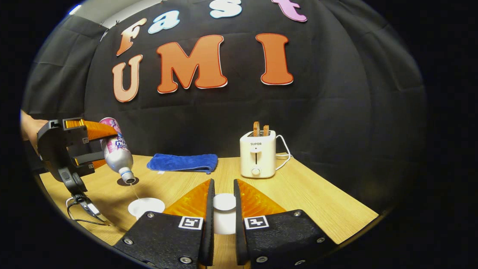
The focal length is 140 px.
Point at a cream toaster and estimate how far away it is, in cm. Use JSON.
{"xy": [258, 153], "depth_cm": 41.1}
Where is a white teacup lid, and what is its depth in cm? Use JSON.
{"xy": [224, 201], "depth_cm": 10.2}
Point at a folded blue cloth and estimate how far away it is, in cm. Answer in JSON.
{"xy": [183, 163], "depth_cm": 60.4}
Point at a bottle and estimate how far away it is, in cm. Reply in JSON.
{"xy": [117, 151], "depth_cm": 21.5}
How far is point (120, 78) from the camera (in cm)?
68.8
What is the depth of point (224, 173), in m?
0.510
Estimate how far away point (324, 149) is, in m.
0.512
